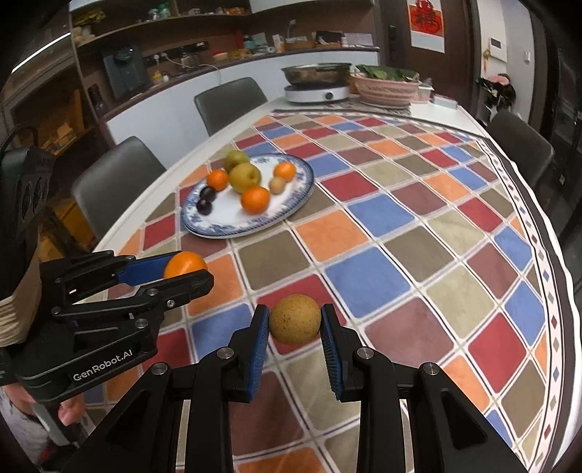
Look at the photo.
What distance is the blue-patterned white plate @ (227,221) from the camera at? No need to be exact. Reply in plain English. The distance from the camera to the blue-patterned white plate @ (227,221) is 30 centimeters.
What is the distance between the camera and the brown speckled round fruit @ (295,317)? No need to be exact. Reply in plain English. Seen from the camera, the brown speckled round fruit @ (295,317) lies at a depth of 10 centimeters.
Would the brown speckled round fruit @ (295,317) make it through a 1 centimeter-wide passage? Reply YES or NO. NO
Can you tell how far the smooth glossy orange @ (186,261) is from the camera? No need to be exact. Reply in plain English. The smooth glossy orange @ (186,261) sits 14 centimeters from the camera.
